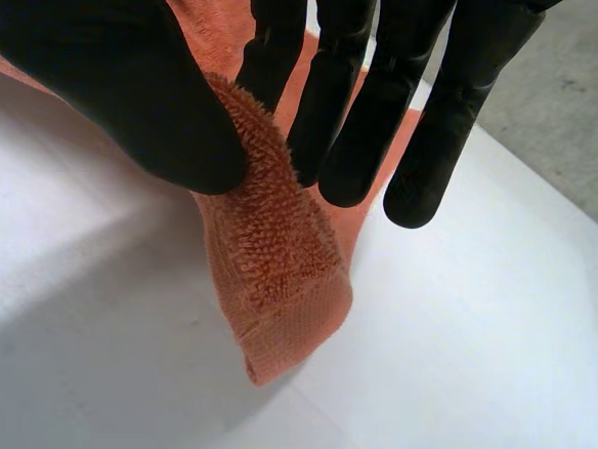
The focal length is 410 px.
Need depth of the spot at pixel x=544, y=432 from the camera.
A: 746 millimeters
B: 214 millimeters
C: 399 millimeters
D: 115 millimeters
Answer: B
which is nearer, the spot at pixel x=586, y=251 or the spot at pixel x=217, y=418
A: the spot at pixel x=217, y=418
B: the spot at pixel x=586, y=251
Answer: A
which of the spot at pixel x=572, y=245 and the spot at pixel x=59, y=328 does the camera see from farther away
A: the spot at pixel x=59, y=328
B: the spot at pixel x=572, y=245
Answer: B
Find the distance between the spot at pixel x=573, y=392 and the spot at pixel x=544, y=432.
A: 36 millimeters
B: 55 millimeters
Answer: B
Measure how far the spot at pixel x=586, y=251 and the spot at pixel x=59, y=328 are from each other.
A: 506 millimeters
B: 1084 millimeters
C: 4983 millimeters
D: 2325 millimeters
Answer: A
which one closer to camera, the spot at pixel x=19, y=447 or the spot at pixel x=573, y=392?
A: the spot at pixel x=19, y=447
B: the spot at pixel x=573, y=392
Answer: A
how far is it the spot at pixel x=572, y=245 to the spot at pixel x=19, y=447
A: 495 millimeters
B: 331 millimeters
Answer: A
